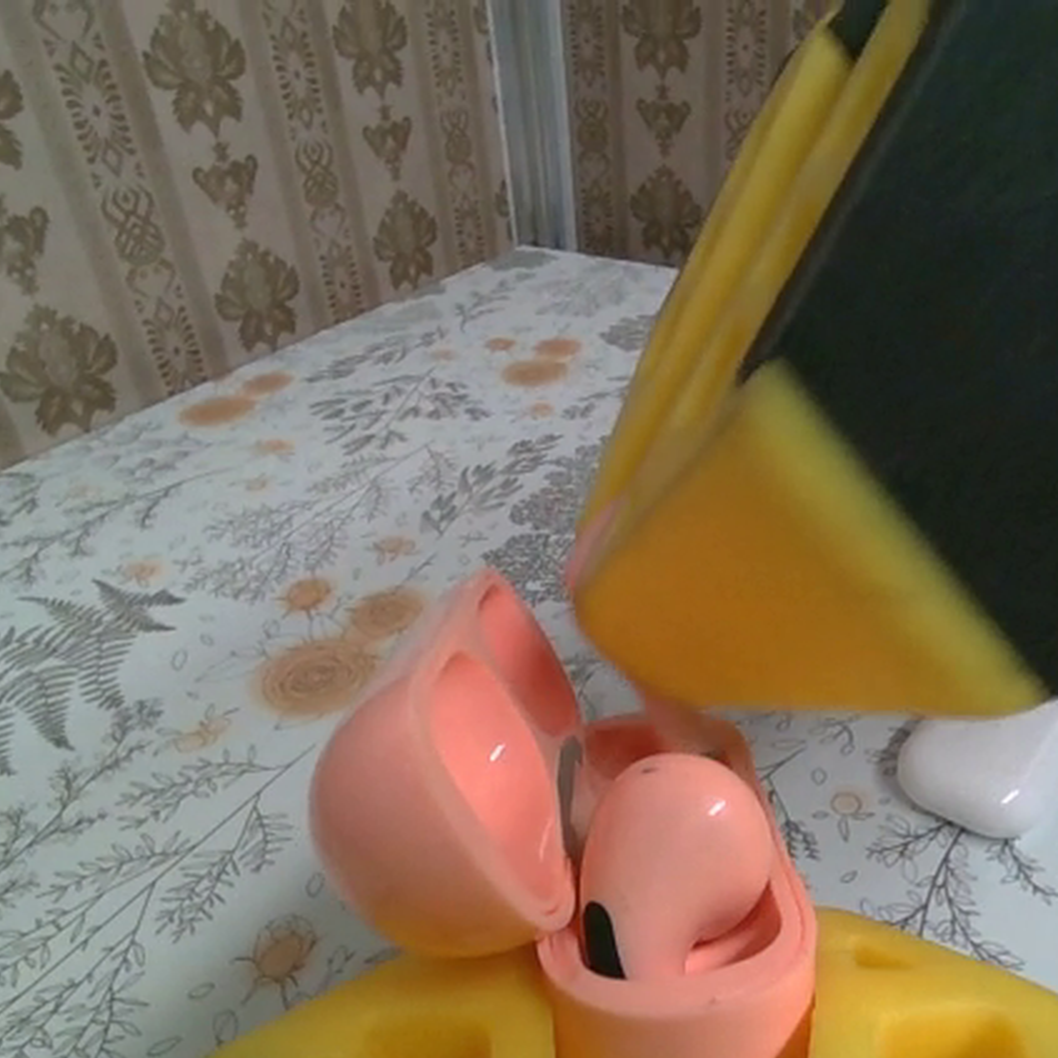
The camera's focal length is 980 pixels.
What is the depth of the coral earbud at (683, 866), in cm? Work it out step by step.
Physical size ≈ 1.5 cm
Endpoints: (581, 866), (771, 866)
Size in the image = 771 - 581 = 190 px
Depth = focal length · physical size / size in the image = 980 · 1.5 / 190 = 7.7 cm
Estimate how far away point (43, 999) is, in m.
0.252
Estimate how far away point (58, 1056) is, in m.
0.239
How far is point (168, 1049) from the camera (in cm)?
24.0
